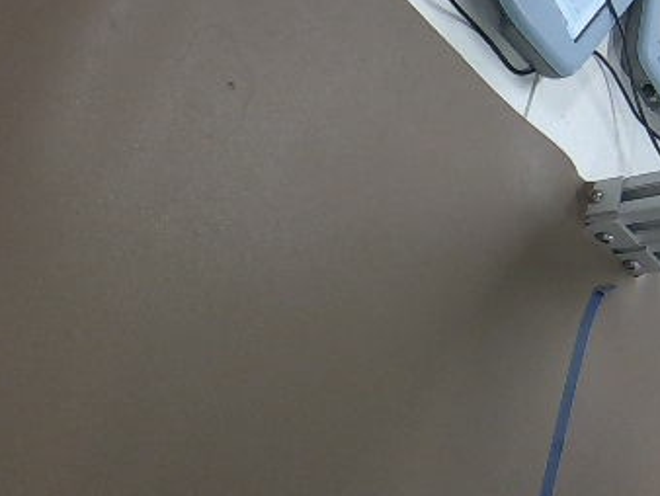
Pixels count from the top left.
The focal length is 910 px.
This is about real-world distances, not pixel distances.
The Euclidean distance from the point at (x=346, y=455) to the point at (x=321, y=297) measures three inches.
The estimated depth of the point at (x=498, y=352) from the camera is twenty inches.
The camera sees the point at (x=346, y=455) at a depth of sixteen inches.
